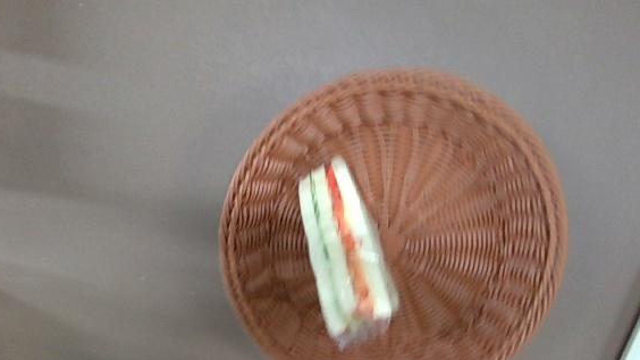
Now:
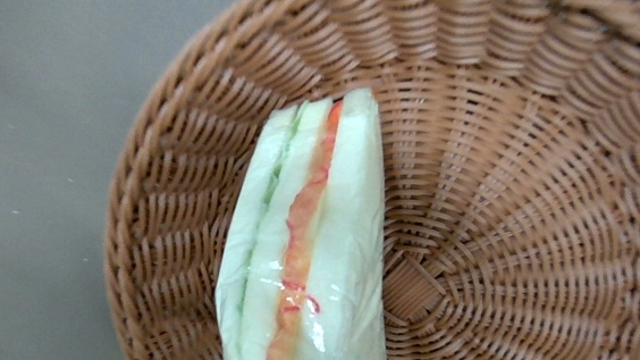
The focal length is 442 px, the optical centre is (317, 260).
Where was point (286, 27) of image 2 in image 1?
[291, 132]
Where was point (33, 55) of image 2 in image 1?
[143, 182]
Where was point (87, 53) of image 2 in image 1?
[175, 172]
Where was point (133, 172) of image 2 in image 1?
[232, 222]
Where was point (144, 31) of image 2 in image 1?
[205, 152]
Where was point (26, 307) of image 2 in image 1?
[160, 336]
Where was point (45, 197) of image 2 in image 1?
[162, 261]
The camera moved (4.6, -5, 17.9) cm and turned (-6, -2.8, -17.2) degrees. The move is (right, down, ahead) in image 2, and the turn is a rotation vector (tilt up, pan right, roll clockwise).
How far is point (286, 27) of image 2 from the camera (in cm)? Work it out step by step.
Same point in image 1: (291, 132)
Lens distortion: small
With the camera's turn undone = (291, 132) rotated by (6, 2.8, 17.2) degrees = (359, 82)
Parallax in x = 359 - 286 = 73 px
Pixels from centre = 359 - 317 = 42 px
Depth = (focal length · move right - pixels from centre · move ahead) / parallax = (442 · 4.6 - 42 · 17.9) / 73 = (2033.2 - 751.8) / 73 = 1281.4 / 73 = 17.6 cm
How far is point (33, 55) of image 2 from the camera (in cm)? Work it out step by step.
Same point in image 1: (143, 182)
Lens distortion: small
With the camera's turn undone = (143, 182) rotated by (6, 2.8, 17.2) degrees = (200, 90)
Parallax in x = 200 - 33 = 167 px
Pixels from centre = 200 - 317 = -117 px
Depth = (focal length · move right - pixels from centre · move ahead) / parallax = (442 · 4.6 - (-117) · 17.9) / 167 = (2033.2 - (-2094.3)) / 167 = 4127.5 / 167 = 24.7 cm
